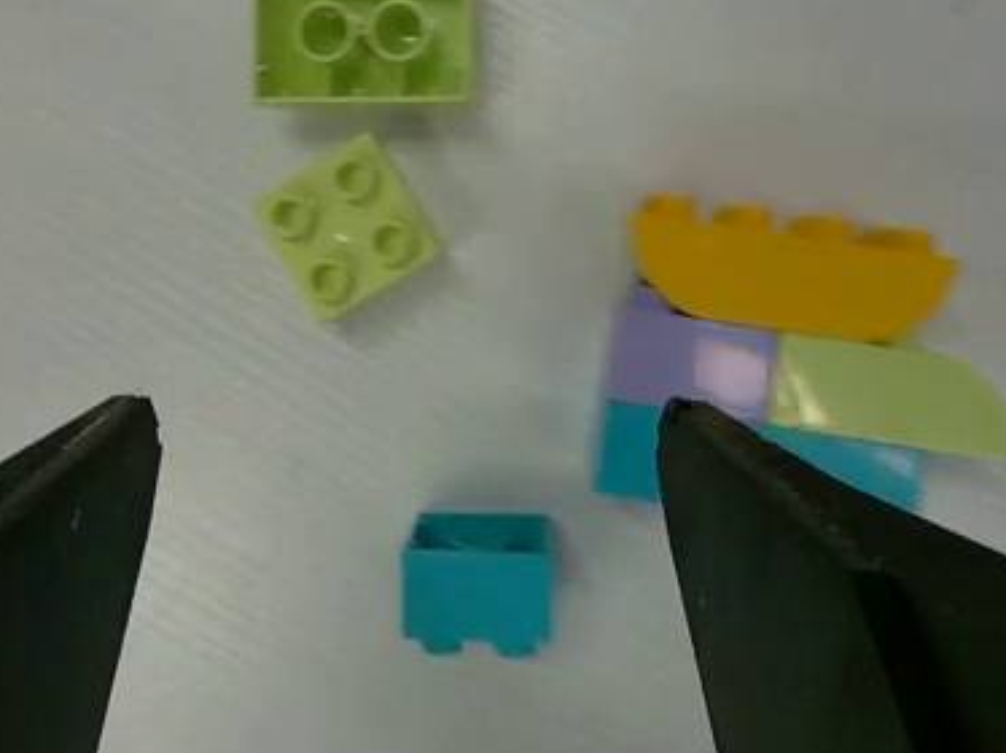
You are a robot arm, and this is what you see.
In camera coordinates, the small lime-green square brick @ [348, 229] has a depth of 229 millimetres.
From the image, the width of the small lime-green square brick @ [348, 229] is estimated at 31 millimetres.
